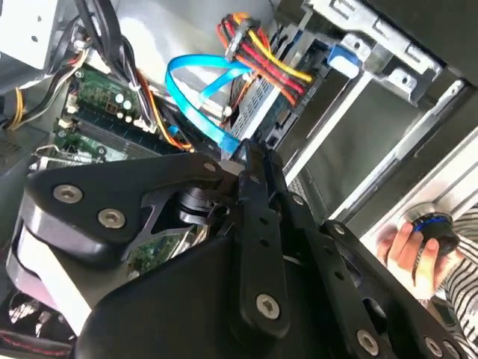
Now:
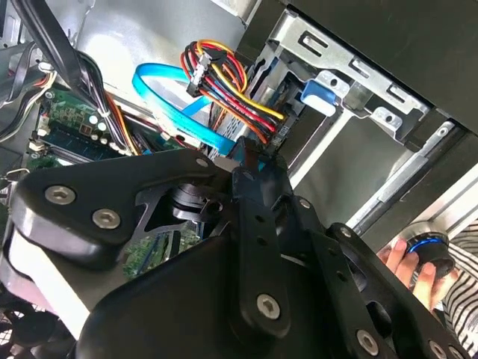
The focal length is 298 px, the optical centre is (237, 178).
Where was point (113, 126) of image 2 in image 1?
[142, 100]
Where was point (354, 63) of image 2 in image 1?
[377, 25]
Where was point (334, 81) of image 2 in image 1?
[358, 44]
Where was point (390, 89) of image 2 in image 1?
[408, 50]
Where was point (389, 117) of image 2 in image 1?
[405, 79]
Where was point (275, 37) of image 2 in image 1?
[309, 2]
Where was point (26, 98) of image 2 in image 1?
[57, 77]
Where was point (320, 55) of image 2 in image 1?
[347, 18]
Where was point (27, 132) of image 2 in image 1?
[55, 111]
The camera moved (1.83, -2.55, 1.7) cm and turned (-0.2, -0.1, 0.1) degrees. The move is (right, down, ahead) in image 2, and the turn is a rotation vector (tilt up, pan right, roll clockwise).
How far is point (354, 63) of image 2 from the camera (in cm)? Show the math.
Same point in image 1: (377, 25)
Lens distortion: small
Without the rotation = (377, 25) rotated by (0.2, 0.1, -0.1) degrees = (378, 23)
Shift in y = 23 - 63 = -40 px
Pixels from centre = 23 - 178 = -155 px
Depth = (focal length * move down - pixels from centre * move ahead) / shift = (298 * (-2.55) - (-155) * 1.7) / (-40) = (-759.9 - (-263.5)) / (-40) = -496.4 / (-40) = 12.4 cm
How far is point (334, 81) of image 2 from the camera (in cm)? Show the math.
Same point in image 1: (358, 44)
Lens distortion: small
Without the rotation = (358, 44) rotated by (0.2, 0.1, -0.1) degrees = (359, 42)
Shift in y = 42 - 81 = -39 px
Pixels from centre = 42 - 178 = -136 px
Depth = (focal length * move down - pixels from centre * move ahead) / shift = (298 * (-2.55) - (-136) * 1.7) / (-39) = (-759.9 - (-231.2)) / (-39) = -528.7 / (-39) = 13.6 cm
